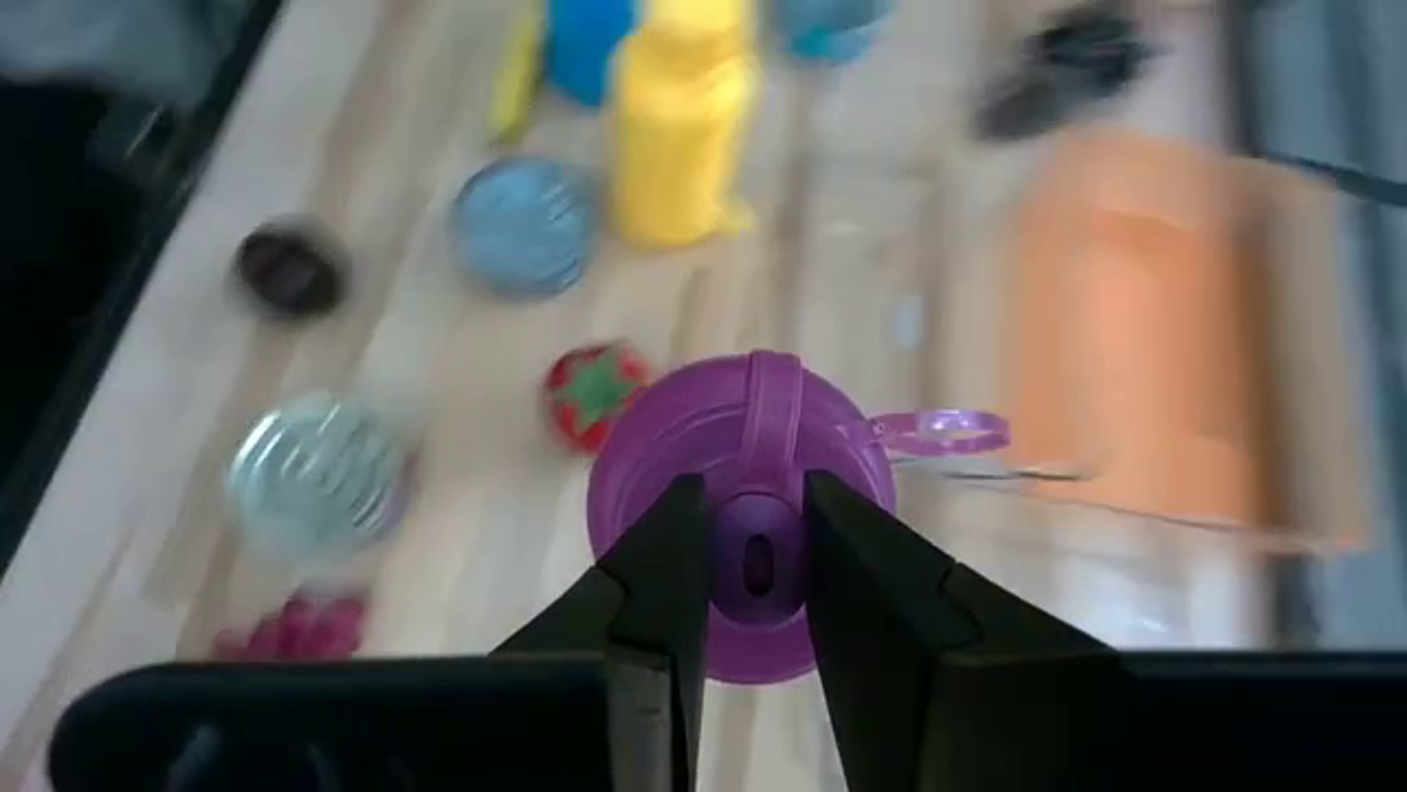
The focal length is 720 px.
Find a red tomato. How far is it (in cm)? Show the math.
Location: (599, 375)
Edge pixels: (558, 430), (622, 344)
Size in pixels = sqrt((622 - 558)^2 + (430 - 344)^2) = 107 px
Real size: about 5.8 cm
Depth = focal length * real size / size in pixels = 720 * 5.8 / 107 = 39.0 cm
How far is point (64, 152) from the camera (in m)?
0.445
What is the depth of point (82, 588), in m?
0.375
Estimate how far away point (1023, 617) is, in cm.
6.3
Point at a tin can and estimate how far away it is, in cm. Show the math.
Location: (319, 469)
Edge pixels: (282, 407), (354, 550)
Size in pixels = sqrt((354 - 282)^2 + (550 - 407)^2) = 160 px
Real size: about 8.7 cm
Depth = focal length * real size / size in pixels = 720 * 8.7 / 160 = 39.1 cm
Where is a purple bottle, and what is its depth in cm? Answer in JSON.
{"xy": [735, 421], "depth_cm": 11.3}
